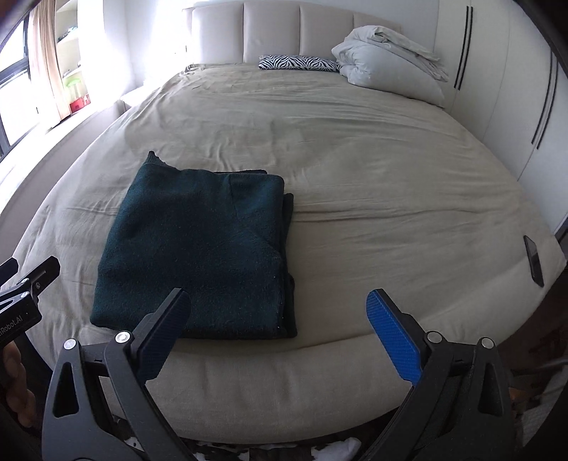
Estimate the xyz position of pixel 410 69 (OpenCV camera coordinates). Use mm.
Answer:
(791, -961, 887)

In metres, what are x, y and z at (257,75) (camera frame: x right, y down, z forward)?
(-0.135, -0.950, 1.116)

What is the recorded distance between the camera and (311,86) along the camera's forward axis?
3.154 ft

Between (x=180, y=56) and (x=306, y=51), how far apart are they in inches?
44.74

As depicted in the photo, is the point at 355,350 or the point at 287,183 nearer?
the point at 355,350

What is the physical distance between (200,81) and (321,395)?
1.435 meters

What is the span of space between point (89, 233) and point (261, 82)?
1.056m

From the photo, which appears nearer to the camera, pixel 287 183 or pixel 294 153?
pixel 287 183

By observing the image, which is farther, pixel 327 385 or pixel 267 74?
pixel 267 74

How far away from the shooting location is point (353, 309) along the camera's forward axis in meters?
0.274

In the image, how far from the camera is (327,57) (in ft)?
4.643

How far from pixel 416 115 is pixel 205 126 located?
0.964m

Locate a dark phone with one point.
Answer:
[533,255]

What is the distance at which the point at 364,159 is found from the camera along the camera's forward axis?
508 mm

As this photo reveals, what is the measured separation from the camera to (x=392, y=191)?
43.5 cm

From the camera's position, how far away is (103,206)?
37.1 cm

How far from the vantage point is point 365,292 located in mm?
290

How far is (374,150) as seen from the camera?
1.791 feet
